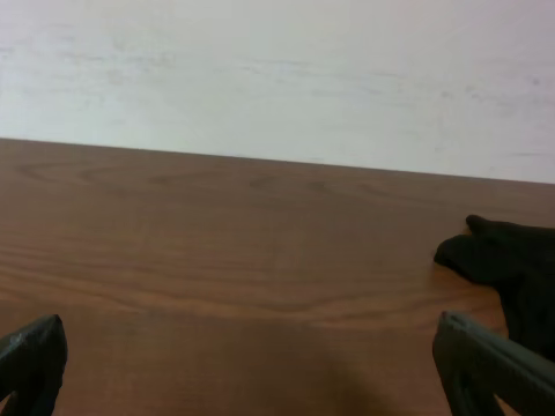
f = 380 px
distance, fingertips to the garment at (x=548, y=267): 0.418 m.
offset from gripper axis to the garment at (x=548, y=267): Right: 0.305 m, then down: 0.142 m.
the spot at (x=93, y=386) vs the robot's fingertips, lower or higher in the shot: Lower.
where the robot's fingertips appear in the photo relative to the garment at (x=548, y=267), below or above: Below.
